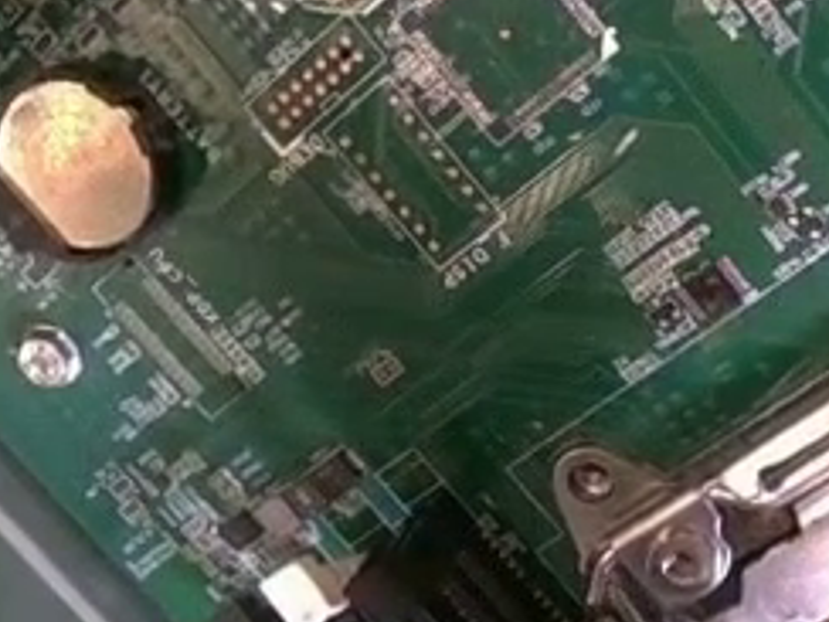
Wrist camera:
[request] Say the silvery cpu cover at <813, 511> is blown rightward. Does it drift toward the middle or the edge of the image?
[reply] The edge
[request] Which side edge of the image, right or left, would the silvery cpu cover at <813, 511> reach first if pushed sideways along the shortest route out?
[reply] Right
